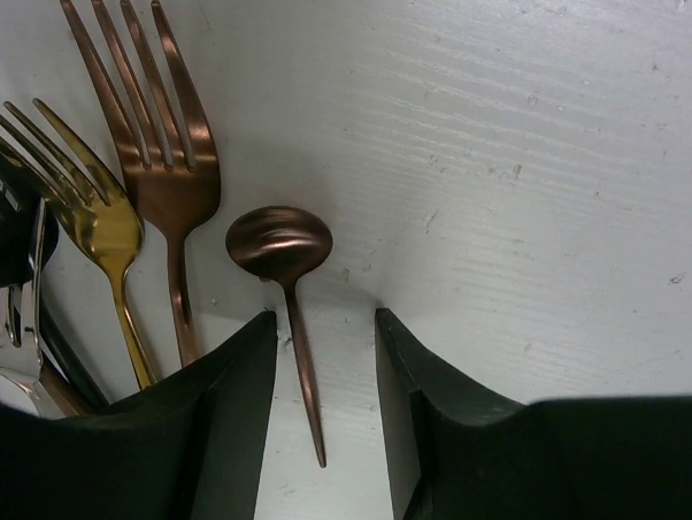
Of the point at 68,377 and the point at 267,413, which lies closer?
the point at 267,413

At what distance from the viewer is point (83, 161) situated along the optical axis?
0.385ft

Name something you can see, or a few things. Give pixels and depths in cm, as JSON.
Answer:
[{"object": "copper spoon", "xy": [279, 244], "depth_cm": 12.8}, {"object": "copper fork", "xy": [169, 167], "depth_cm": 12.0}, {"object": "gold fork", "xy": [87, 206], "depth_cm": 12.4}, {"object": "table", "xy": [523, 154], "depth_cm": 12.1}]

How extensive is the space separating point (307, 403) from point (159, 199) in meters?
0.091

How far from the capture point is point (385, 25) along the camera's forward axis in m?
0.105

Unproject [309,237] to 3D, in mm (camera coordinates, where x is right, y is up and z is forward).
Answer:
(-10, 6, 129)

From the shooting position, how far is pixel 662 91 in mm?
113

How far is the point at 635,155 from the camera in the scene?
12.2 centimetres

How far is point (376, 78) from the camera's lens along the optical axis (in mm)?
111

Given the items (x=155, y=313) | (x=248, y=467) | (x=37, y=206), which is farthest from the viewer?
(x=155, y=313)

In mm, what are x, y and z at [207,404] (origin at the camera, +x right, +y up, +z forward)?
(-23, -24, 76)

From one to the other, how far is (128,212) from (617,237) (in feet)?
0.467

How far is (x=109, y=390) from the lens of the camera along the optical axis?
16.4 cm

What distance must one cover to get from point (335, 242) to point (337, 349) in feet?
0.137

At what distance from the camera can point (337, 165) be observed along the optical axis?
122mm

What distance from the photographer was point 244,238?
0.129 meters

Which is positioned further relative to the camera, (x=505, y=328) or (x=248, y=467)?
(x=505, y=328)

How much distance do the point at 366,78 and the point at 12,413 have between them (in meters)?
0.100
